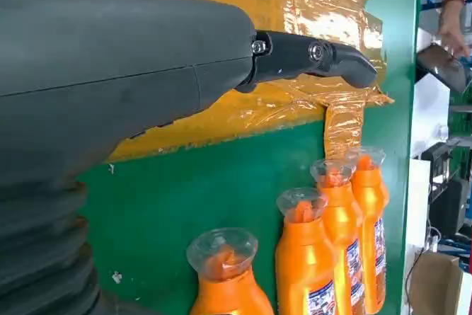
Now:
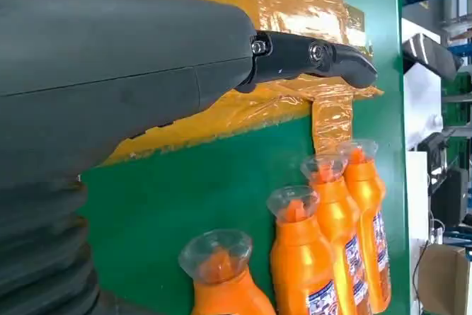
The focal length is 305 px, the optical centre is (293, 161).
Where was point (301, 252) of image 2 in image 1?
[306, 252]
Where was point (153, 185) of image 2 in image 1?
[175, 179]
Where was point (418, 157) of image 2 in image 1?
[422, 166]
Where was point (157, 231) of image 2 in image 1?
[176, 222]
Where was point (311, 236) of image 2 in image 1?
[316, 237]
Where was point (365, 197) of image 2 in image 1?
[369, 203]
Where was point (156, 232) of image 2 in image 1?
[175, 223]
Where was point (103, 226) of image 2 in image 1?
[129, 215]
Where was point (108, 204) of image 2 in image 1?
[135, 195]
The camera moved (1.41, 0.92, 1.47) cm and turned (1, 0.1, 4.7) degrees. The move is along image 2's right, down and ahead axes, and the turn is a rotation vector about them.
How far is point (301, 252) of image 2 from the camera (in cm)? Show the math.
Same point in image 1: (306, 252)
Lens distortion: small
Without the rotation = (306, 252) rotated by (-1, -0.1, -4.7) degrees = (313, 256)
Disparity in x = 313 - 301 = 12 px
Pixels from centre = 313 - 293 = 20 px
Depth = (focal length * move right - pixels from centre * move ahead) / disparity = (305 * 1.41 - 20 * 1.47) / 12 = (430.05 - 29.4) / 12 = 400.65 / 12 = 33.4 cm
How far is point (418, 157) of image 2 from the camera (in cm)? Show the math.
Same point in image 1: (422, 166)
Lens distortion: small
Without the rotation = (422, 166) rotated by (-1, -0.1, -4.7) degrees = (422, 161)
Disparity in x = 422 - 418 = 4 px, too small to triangulate
Depth ~ 79.3 cm
